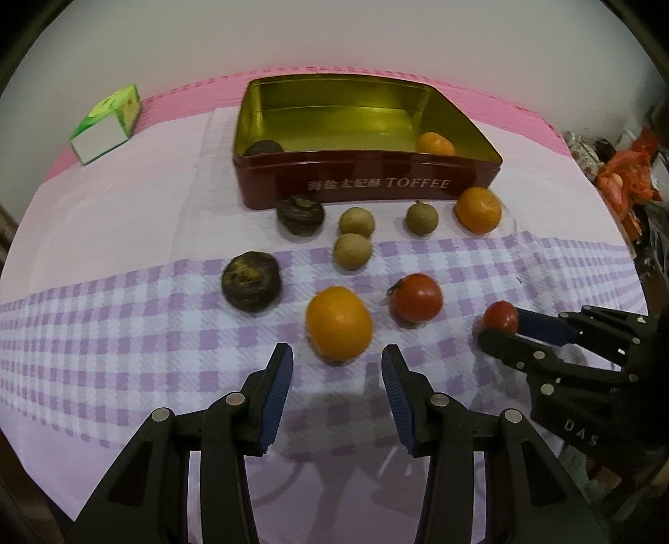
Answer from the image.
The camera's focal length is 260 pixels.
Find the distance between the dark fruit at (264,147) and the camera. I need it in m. 0.182 meters
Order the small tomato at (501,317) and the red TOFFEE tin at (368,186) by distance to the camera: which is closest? the small tomato
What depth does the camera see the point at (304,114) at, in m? 0.260 meters
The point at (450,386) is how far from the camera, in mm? 144 millimeters
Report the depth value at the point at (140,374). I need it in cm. 12.7 centimeters
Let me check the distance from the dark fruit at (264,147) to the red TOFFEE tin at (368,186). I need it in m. 0.091 meters
